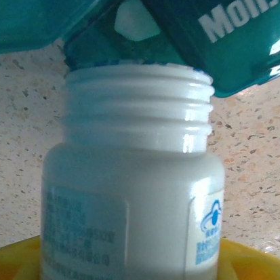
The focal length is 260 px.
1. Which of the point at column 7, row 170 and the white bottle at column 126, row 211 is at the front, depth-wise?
the white bottle at column 126, row 211
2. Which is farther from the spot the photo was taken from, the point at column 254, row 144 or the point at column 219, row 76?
the point at column 254, row 144
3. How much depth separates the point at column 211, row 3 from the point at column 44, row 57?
~3.6 centimetres
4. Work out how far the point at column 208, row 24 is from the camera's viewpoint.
~6.4 centimetres
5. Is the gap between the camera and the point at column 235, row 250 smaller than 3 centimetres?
no
